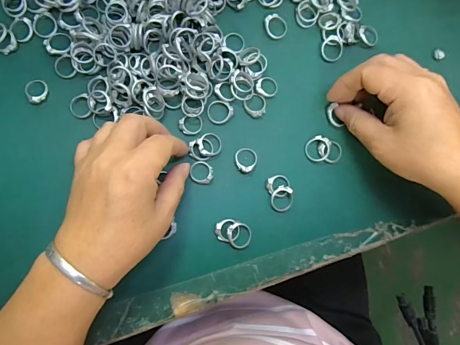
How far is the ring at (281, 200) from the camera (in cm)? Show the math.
Endpoints: (281, 185), (281, 212)
Real size ≈ 2.3 cm
Size in pixels = 212 − 185 = 27 px
Focal length ≈ 340 px
Depth = focal length × real size ÷ size in pixels = 340 × 2.3 ÷ 27 = 29.0 cm
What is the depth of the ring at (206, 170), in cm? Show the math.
Endpoints: (189, 173), (213, 173)
Real size ≈ 2.1 cm
Size in pixels = 213 − 189 = 24 px
Depth = focal length × real size ÷ size in pixels = 340 × 2.1 ÷ 24 = 29.8 cm
